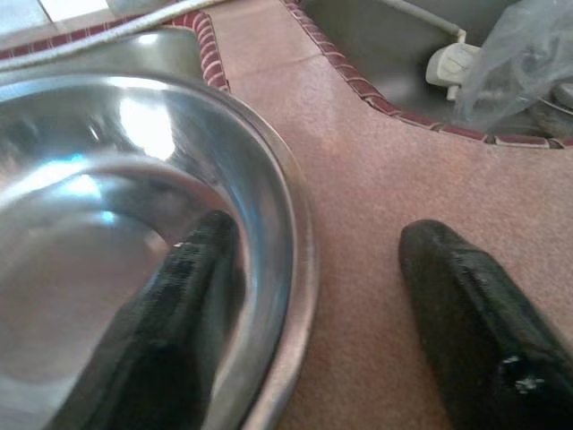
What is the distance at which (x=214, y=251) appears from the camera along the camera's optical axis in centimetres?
7.8

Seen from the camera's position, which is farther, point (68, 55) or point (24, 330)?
point (68, 55)

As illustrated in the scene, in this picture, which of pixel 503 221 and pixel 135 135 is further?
pixel 135 135

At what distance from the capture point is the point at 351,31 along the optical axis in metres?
0.38

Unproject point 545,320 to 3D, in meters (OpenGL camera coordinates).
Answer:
(0.044, -0.019, -0.061)

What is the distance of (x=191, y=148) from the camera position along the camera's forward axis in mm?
137

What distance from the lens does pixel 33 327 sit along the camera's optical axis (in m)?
0.11

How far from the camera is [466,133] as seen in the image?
13.7cm

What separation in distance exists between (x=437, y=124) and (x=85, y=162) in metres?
0.14

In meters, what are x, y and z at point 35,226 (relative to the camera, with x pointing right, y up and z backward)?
(-0.100, -0.007, -0.143)

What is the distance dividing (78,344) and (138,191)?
2.41 inches

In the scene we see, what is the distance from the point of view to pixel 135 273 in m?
0.13

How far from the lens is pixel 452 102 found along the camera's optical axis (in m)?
0.42

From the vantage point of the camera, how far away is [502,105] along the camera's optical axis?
1.189 feet

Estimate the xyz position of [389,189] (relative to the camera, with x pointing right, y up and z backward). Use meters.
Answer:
(0.035, 0.006, -0.125)

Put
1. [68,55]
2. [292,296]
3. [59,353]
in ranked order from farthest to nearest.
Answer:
[68,55], [59,353], [292,296]

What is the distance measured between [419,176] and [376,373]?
0.07 meters

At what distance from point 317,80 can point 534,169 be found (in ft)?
0.37

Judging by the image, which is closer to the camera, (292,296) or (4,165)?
(292,296)

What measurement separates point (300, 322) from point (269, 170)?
0.05 metres

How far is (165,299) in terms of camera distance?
6.3cm

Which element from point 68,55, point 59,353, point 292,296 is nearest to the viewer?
point 292,296
